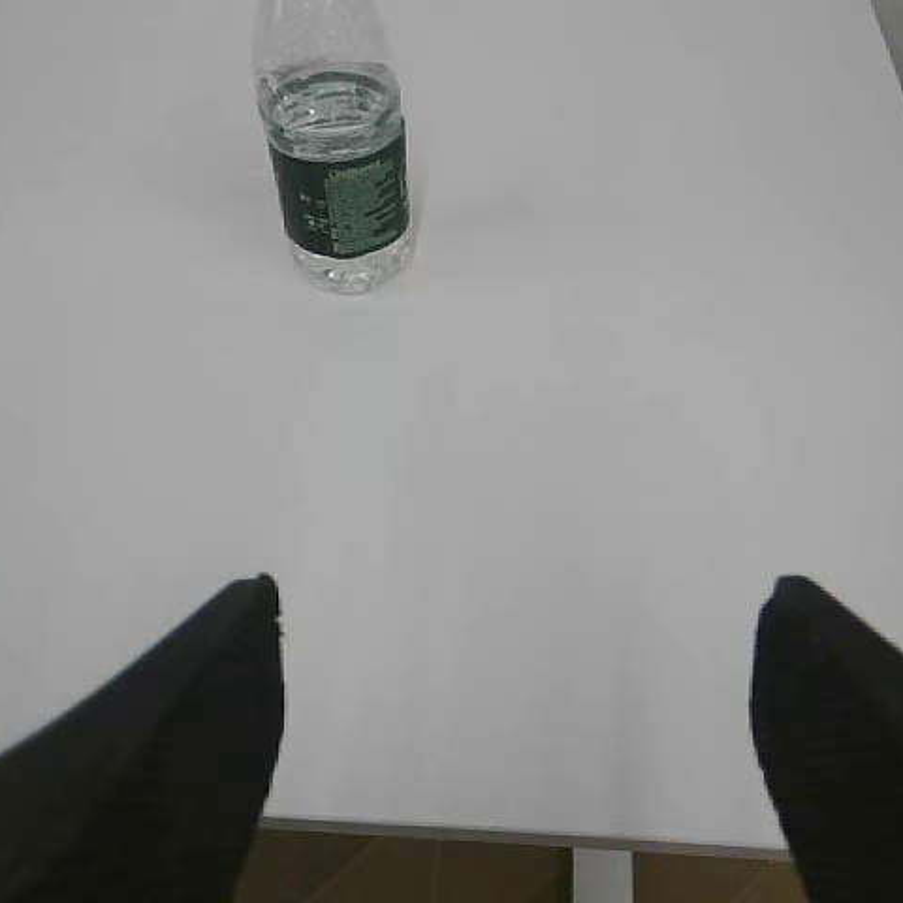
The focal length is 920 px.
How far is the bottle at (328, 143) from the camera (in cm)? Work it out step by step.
True span ≈ 5.9 cm
Opposite edges: (269, 153), (405, 132)
Apparent span = √((405 − 269)² + (153 − 132)²) = 138 px
Distance = focal length × true span / apparent span = 920 × 5.9 / 138 = 39.3 cm
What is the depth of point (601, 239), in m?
0.492
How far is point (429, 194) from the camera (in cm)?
50.6
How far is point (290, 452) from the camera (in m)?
0.399
